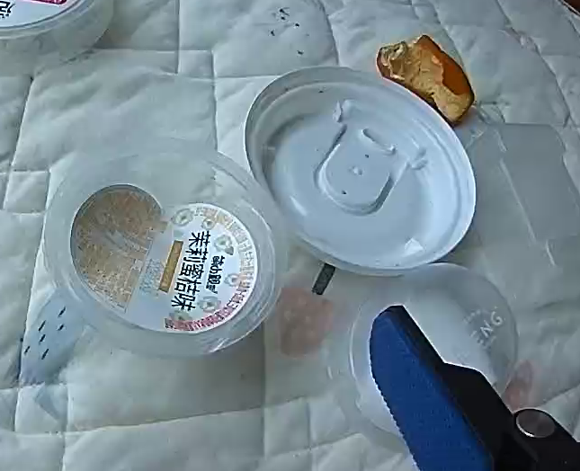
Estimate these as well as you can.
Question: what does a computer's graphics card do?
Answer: it works out the images that get shown on the screen.

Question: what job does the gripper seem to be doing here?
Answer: probably clearing up rubbish

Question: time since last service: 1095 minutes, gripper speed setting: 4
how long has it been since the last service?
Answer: 1095 minutes

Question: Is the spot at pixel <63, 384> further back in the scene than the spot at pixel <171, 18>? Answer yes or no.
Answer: no

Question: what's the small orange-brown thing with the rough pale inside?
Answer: it looks like a scrap of dried fruit peel.

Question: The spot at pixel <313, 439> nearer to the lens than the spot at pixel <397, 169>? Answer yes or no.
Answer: yes

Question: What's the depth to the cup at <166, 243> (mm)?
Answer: 159

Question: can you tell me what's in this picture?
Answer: a gripper with a blue pad is over a pale quilted cloth scattered with plastic tubs, a round white lid and a few scraps.

